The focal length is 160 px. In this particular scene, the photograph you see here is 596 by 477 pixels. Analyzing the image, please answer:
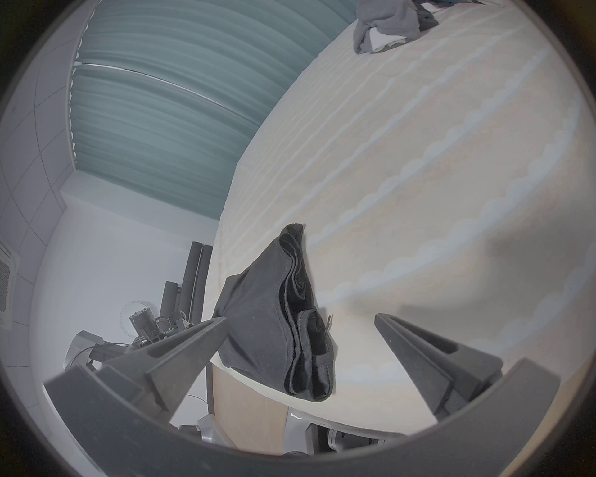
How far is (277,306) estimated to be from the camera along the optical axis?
0.694ft

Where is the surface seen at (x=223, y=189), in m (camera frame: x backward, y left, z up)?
(-1.921, 0.951, 0.631)

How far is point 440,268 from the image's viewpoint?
0.091 m

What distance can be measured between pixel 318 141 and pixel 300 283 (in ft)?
0.853

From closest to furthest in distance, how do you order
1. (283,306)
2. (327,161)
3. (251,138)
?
(283,306), (327,161), (251,138)

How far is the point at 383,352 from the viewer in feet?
0.333

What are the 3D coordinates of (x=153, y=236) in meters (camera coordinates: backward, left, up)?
(-1.819, 2.064, 0.035)

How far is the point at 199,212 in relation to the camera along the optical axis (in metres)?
2.222

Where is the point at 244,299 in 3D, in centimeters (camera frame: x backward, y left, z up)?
(-30.3, 10.7, -12.1)

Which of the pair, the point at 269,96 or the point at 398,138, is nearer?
the point at 398,138

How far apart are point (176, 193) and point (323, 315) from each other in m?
2.488

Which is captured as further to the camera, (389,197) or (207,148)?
(207,148)

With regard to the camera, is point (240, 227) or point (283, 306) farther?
point (240, 227)

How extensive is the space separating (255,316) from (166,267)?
2381mm

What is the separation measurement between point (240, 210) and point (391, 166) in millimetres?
539

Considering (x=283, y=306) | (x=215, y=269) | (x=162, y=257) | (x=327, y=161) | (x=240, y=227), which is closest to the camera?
(x=283, y=306)

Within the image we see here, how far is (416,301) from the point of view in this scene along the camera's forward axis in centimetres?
9.7

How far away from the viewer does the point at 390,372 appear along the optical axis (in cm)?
9.0

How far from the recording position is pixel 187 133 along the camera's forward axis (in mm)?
1235

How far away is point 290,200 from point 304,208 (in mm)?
56

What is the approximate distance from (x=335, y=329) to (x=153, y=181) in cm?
258.3

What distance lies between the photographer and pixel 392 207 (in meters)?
0.135

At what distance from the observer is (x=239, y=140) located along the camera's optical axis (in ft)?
4.616
